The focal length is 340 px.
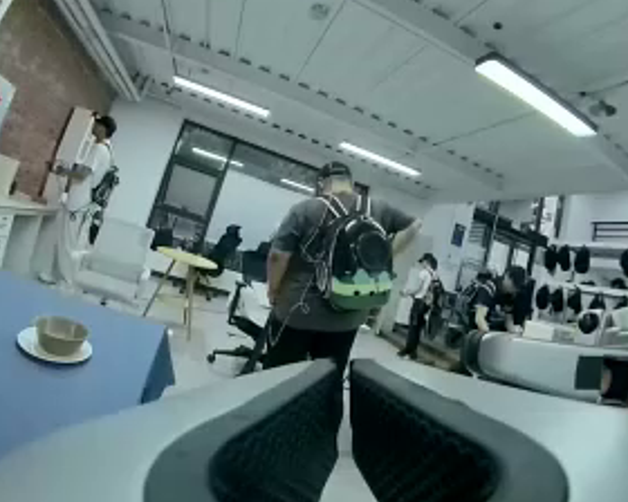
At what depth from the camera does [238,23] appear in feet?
8.663

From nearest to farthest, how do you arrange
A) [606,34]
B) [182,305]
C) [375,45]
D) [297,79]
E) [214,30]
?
1. [606,34]
2. [375,45]
3. [214,30]
4. [297,79]
5. [182,305]

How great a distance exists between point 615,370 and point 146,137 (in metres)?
5.444

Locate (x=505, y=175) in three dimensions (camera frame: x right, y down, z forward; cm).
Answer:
(267.6, -99.3, 421.9)

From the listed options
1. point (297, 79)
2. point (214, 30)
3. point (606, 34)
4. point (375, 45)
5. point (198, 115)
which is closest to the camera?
point (606, 34)

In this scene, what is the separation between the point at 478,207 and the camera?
14.768ft

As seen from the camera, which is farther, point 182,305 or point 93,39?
point 182,305

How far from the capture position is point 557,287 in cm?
291.8

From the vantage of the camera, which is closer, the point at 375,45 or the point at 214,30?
the point at 375,45

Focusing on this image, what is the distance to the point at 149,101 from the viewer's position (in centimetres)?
452.9

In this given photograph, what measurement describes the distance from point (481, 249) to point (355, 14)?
371.3cm

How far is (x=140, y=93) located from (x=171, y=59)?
1.086m

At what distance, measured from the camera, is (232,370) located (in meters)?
2.739

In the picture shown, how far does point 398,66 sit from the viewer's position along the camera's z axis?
2613mm

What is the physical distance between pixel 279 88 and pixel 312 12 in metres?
1.330

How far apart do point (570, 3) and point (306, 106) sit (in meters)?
2.792

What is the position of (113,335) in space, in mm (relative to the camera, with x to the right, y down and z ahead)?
(-501, 221, 795)

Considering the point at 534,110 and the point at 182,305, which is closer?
the point at 534,110

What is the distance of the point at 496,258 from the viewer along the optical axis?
4600 millimetres

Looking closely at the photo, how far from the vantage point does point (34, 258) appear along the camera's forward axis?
9.320 feet

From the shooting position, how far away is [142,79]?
4376mm

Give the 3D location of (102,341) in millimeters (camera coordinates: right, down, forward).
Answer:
(-490, 222, 730)

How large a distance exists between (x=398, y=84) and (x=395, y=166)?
149.4 centimetres
